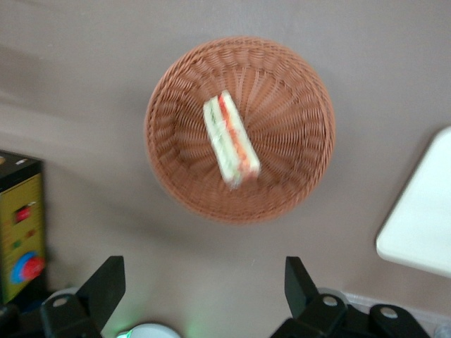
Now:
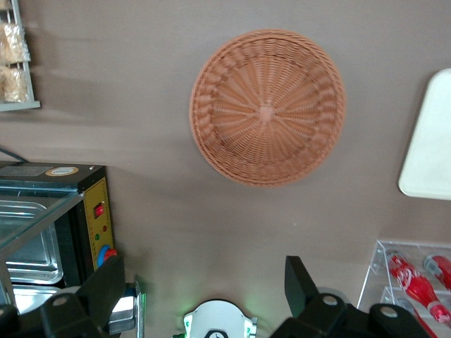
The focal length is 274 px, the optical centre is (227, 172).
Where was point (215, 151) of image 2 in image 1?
[172, 171]
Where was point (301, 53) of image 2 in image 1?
[293, 74]
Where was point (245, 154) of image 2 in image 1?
[208, 179]
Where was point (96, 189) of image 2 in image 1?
[21, 189]
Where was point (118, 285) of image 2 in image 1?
on the gripper
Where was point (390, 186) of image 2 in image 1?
[366, 242]
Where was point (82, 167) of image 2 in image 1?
[10, 158]
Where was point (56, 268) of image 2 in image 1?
out of view
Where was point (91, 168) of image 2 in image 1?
[19, 163]
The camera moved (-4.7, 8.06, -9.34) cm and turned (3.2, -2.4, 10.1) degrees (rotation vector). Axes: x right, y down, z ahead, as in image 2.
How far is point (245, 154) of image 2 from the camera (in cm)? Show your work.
Same point in image 1: (208, 179)
Lens distortion: small
Corrected for the turn = (208, 179) rotated by (-3.2, 2.4, -10.1) degrees = (222, 196)
Disparity in y = 196 − 154 = 42 px
Pixels from centre = 196 − 172 = 24 px
Depth = (focal length × move down − pixels from centre × move ahead) / disparity = (274 × 8.06 − 24 × (-9.34)) / 42 = (2208.44 − (-224.16)) / 42 = 2432.6 / 42 = 57.9 cm
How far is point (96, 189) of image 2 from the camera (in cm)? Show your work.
Same point in image 1: (21, 189)
Lens distortion: small
Corrected for the turn = (21, 189) rotated by (-3.2, 2.4, -10.1) degrees = (44, 238)
Disparity in x = 44 − 96 = -52 px
Pixels from centre = 44 − 227 = -183 px
Depth = (focal length × move right − pixels from centre × move ahead) / disparity = (274 × (-4.7) − (-183) × (-9.34)) / (-52) = (-1287.8 − 1709.22) / (-52) = -2997.02 / (-52) = 57.6 cm
